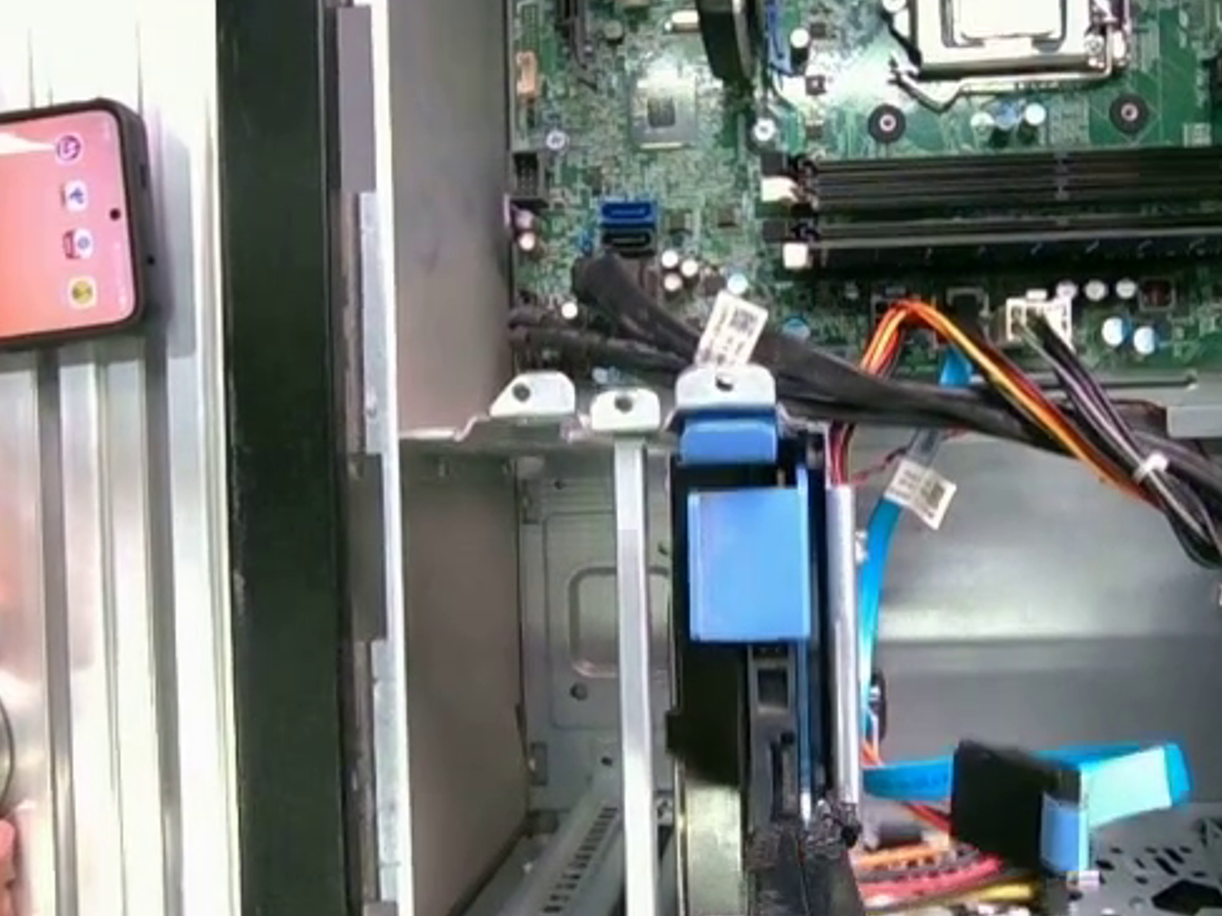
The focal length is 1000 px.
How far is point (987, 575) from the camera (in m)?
0.327
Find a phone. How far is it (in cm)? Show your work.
Location: (43, 207)
Edges: (43, 109), (43, 340)
Apparent size = 340 - 109 = 231 px
Actual size: about 7.8 cm
Depth = focal length * actual size / apparent size = 1000 * 7.8 / 231 = 33.8 cm
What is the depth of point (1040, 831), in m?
0.119
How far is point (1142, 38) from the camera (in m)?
0.306
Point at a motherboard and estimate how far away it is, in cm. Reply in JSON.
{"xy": [829, 94], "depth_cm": 31.2}
